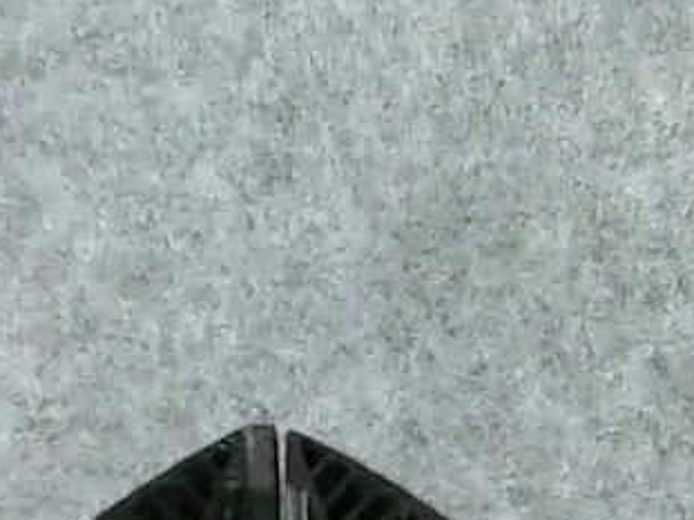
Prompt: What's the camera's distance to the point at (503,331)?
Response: 195 mm

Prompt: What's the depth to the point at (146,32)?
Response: 197 mm

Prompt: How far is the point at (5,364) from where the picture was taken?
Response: 191 mm

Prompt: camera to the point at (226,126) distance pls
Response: 196 mm

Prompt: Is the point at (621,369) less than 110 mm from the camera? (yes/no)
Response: no

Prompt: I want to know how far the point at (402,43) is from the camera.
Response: 198 mm

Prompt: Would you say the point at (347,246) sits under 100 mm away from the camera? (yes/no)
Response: no

